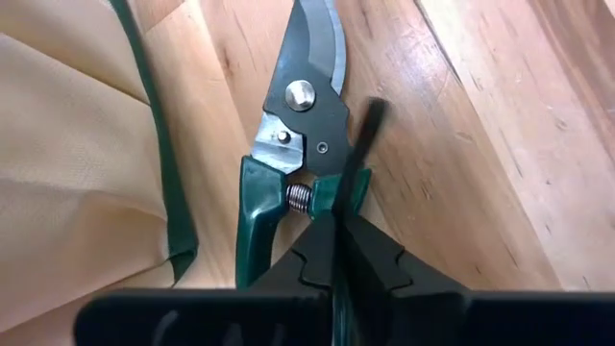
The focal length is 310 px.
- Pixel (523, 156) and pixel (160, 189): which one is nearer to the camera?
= pixel (523, 156)
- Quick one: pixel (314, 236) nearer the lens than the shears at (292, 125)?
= yes
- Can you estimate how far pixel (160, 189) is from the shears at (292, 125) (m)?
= 0.070
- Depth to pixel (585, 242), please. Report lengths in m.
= 0.092
